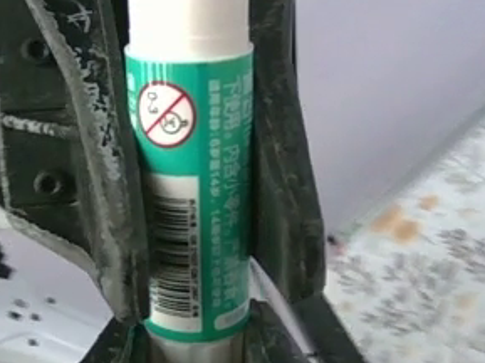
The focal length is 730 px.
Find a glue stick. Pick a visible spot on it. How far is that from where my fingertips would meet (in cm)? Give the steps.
Where the fingertips would meet: at (195, 316), depth ≈ 14.9 cm
Glue stick: at (190, 42), depth ≈ 10.1 cm
Ahead = object depth - fingertip depth = 10.1 - 14.9 = -4.8 cm
Right of the fingertips ≈ 0.0 cm
Down from the fingertips ≈ -4.4 cm
Distance = sqrt(ahead^2 + right^2 + down^2) = sqrt((-4.8)^2 + 0.0^2 + (-4.4)^2) = 6.5 cm
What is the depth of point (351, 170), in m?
0.858
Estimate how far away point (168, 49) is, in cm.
10.1
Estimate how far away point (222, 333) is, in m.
0.119
